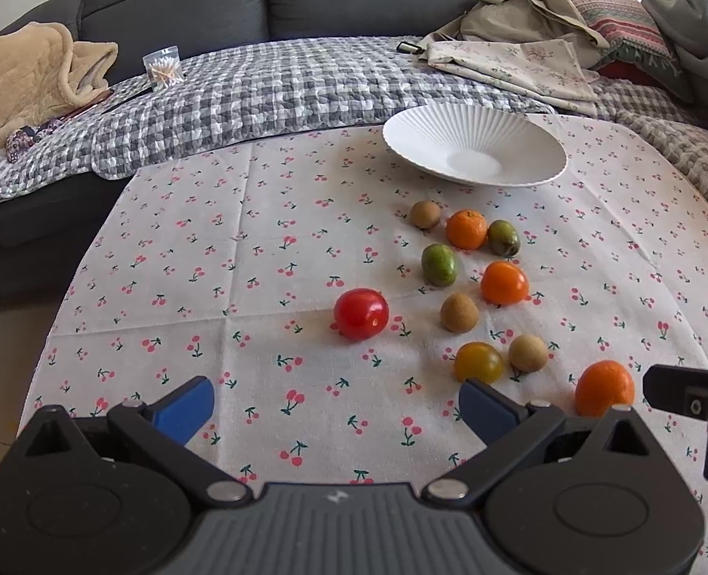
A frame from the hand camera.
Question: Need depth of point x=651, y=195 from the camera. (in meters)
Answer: 0.371 meters

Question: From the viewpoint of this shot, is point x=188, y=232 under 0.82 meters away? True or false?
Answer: True

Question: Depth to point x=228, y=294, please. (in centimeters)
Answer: 30.2 centimeters

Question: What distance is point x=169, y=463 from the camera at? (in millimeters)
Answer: 64 millimeters

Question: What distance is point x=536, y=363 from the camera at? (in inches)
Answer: 9.0 inches

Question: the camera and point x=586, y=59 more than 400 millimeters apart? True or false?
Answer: True

